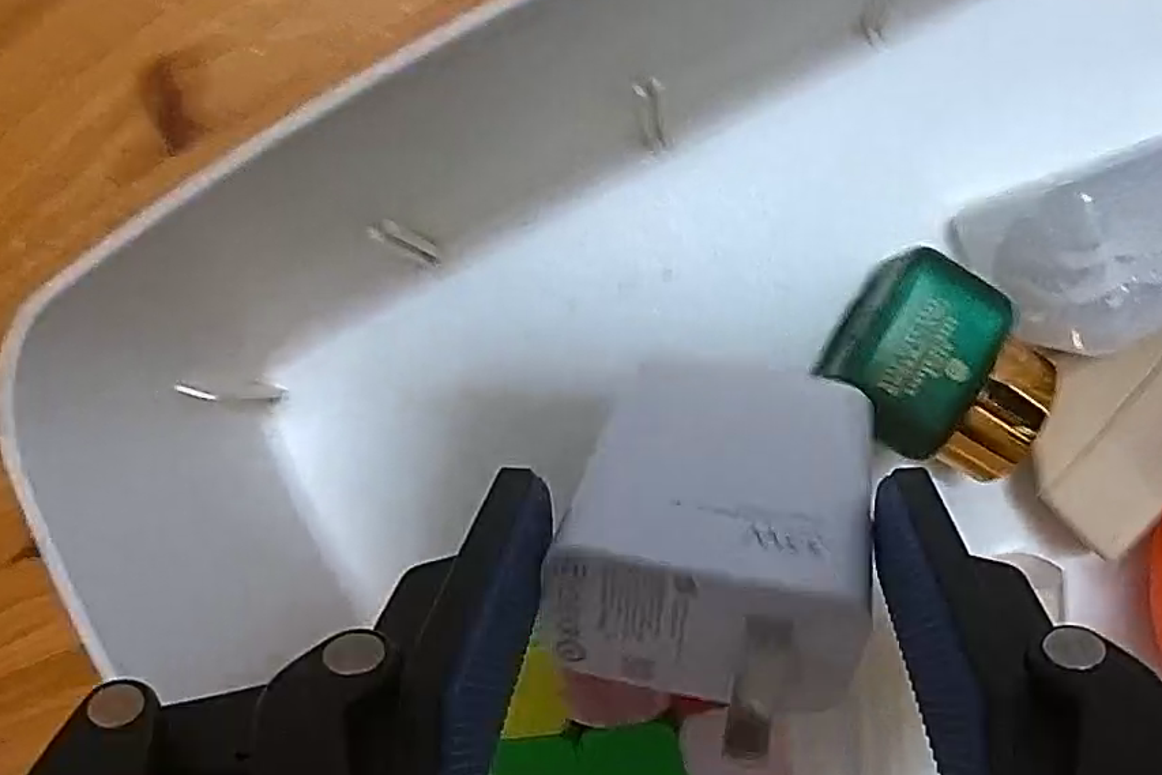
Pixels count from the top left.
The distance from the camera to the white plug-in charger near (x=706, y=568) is 10.0 centimetres.
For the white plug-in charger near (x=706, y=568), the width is 4.1 centimetres.
